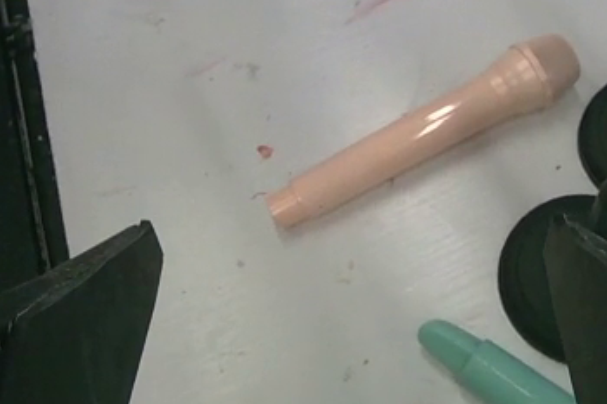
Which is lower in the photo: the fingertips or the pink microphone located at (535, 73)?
The fingertips.
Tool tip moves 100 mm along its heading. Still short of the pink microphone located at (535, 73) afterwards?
Yes.
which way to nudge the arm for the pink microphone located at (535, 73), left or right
right
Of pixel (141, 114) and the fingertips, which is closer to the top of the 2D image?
Pixel (141, 114).
